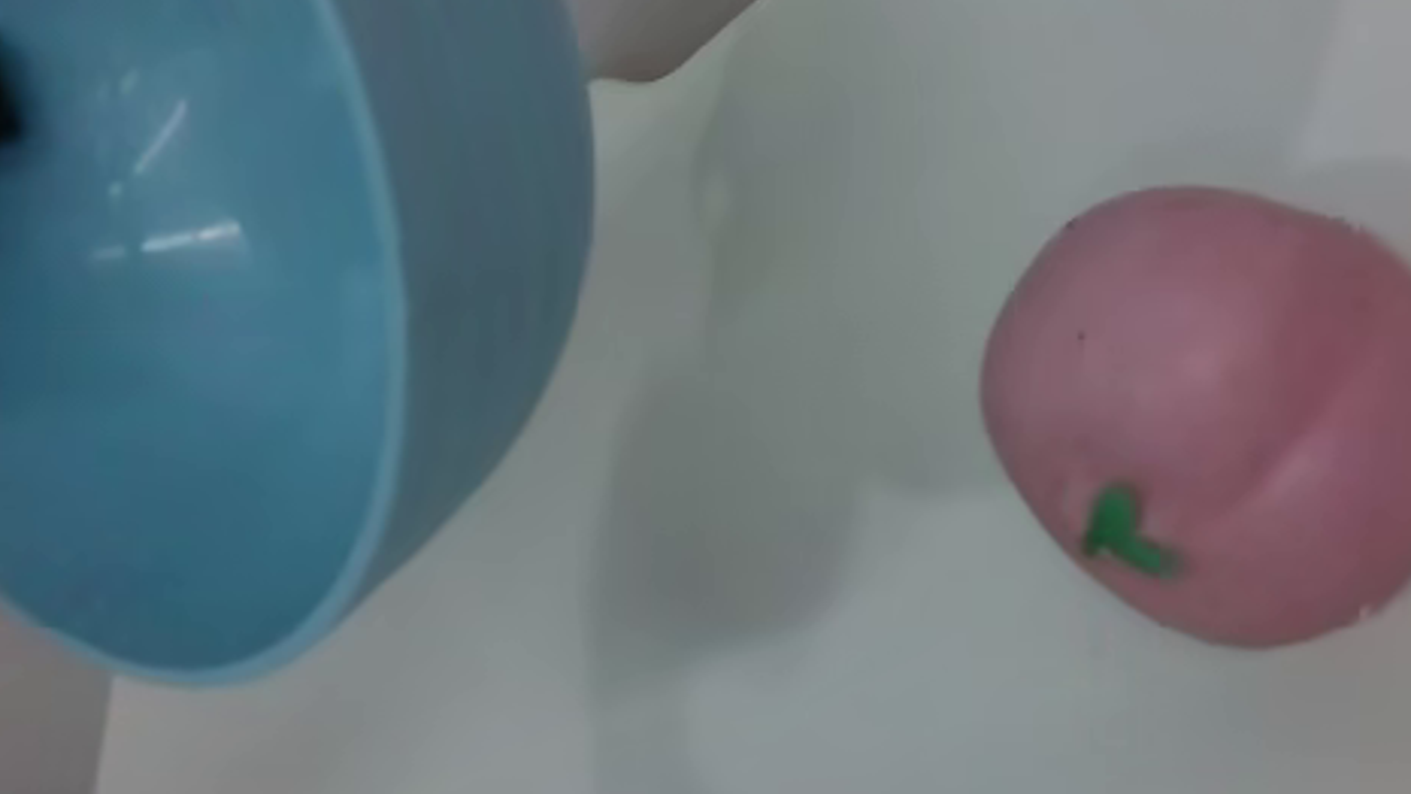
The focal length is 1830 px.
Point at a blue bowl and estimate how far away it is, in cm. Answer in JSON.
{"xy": [189, 353], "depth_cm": 32.4}
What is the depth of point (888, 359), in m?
0.357
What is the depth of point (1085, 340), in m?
0.237
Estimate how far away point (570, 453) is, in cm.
46.3
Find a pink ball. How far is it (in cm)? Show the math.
Location: (1224, 398)
Opposite edges: (1112, 587), (1350, 229)
Size in the image = √((1350 - 1112)² + (587 - 229)²) = 430 px
Actual size ≈ 5.7 cm
Distance from the camera = focal length · actual size / size in the image = 1830 · 5.7 / 430 = 24.3 cm
